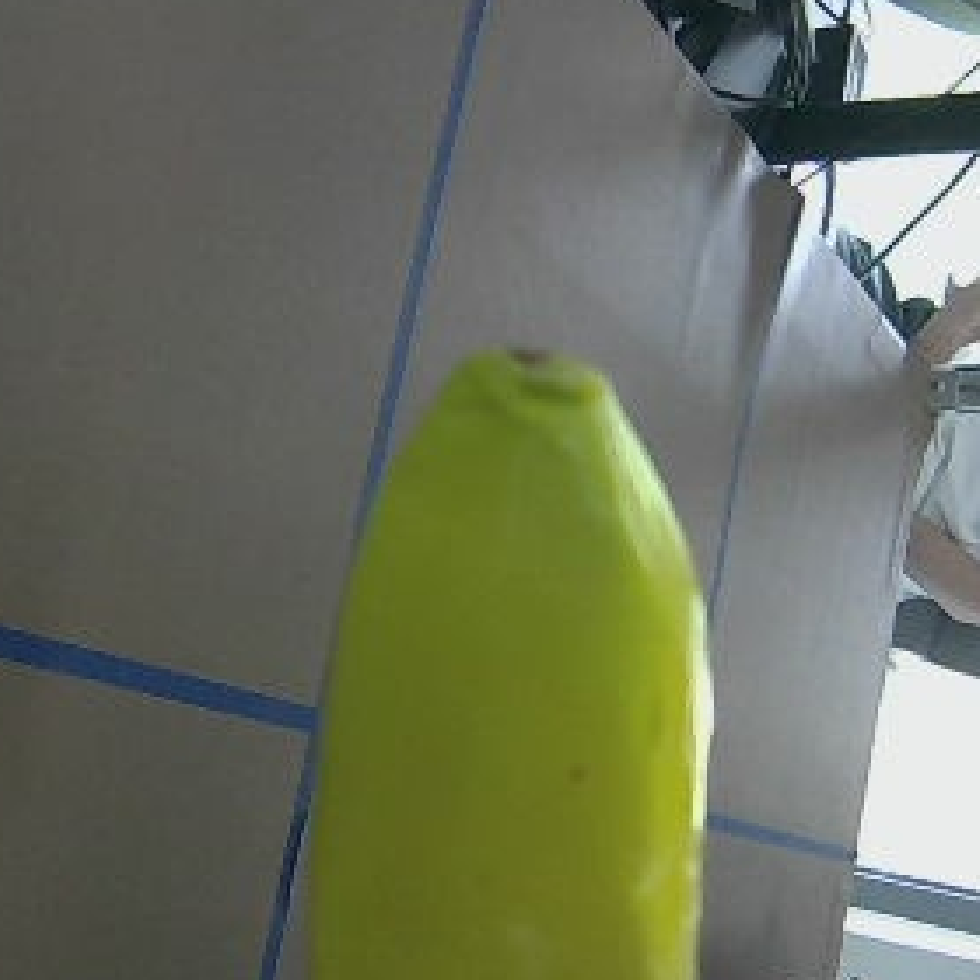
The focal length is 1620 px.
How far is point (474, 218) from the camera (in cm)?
71.7
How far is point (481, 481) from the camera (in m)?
0.12
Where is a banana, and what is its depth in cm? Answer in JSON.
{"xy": [505, 859], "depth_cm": 11.7}
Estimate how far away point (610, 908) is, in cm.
11.8
